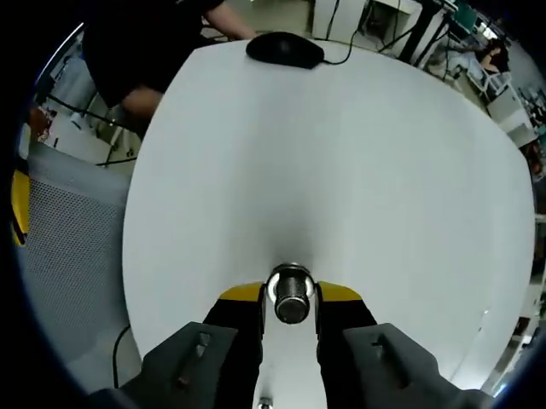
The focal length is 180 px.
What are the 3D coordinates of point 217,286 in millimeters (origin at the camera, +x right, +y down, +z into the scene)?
(-63, 78, 150)

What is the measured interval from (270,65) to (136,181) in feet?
0.77

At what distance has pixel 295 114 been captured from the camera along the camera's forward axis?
7.01 inches

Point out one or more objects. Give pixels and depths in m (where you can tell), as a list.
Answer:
- white table [341, 153]: 0.169 m
- mesh chair [64, 246]
- steel washer [273, 282]: 0.122 m
- threaded stud [291, 308]: 0.082 m

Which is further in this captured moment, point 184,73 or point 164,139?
point 184,73

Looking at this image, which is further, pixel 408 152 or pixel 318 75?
pixel 318 75

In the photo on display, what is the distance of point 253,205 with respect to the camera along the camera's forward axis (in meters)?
0.16

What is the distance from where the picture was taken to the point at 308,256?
15.3cm

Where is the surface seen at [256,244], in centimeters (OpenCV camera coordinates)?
(-2.5, 3.5, 15.6)

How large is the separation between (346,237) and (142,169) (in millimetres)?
248

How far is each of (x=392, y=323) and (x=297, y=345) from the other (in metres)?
0.10

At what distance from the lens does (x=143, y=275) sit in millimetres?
152

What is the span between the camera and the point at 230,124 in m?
0.18

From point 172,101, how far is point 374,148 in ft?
0.89

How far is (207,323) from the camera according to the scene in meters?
0.06

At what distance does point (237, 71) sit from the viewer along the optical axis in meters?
0.20

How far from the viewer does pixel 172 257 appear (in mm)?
156

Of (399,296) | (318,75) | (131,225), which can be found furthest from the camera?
(318,75)
